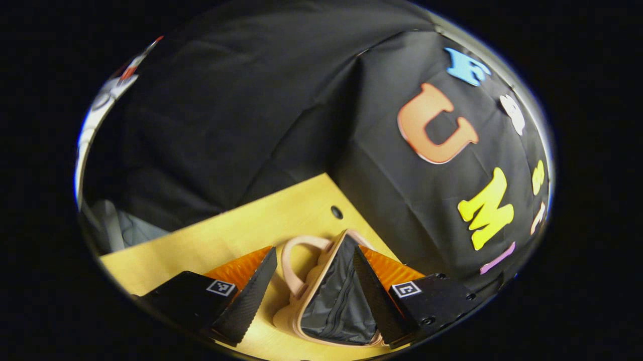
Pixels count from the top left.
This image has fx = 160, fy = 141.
Tell me which of the point at (403, 191) and the point at (376, 293) is more distant from the lens.
Answer: The point at (403, 191)
What's the depth to the point at (304, 145)? Answer in centimetres.
Answer: 56.1 cm
Looking at this photo, what's the depth of the point at (260, 221)? Answer in centimetres.
Answer: 25.4 cm
How much is the distance from the point at (204, 135) to the point at (304, 145)? Answer in centimetres.
Answer: 36.1 cm
In three-dimensional space, how far apart are the point at (405, 280) and the point at (260, 221)? Answer in centimetres.
Answer: 24.0 cm
